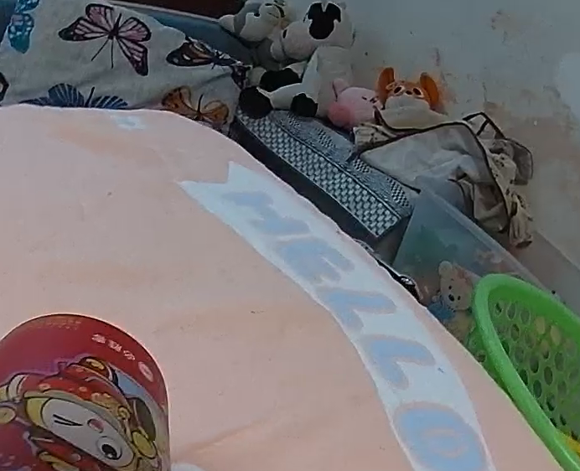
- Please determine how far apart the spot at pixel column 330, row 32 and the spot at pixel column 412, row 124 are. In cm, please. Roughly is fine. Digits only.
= 33
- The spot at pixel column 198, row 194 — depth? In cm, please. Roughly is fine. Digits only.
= 38
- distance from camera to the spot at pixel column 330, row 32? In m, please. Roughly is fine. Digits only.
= 1.27
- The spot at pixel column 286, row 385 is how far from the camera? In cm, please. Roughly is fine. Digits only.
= 23
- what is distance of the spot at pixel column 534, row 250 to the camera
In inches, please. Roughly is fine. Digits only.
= 41
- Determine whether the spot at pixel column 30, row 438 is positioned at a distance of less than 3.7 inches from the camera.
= yes
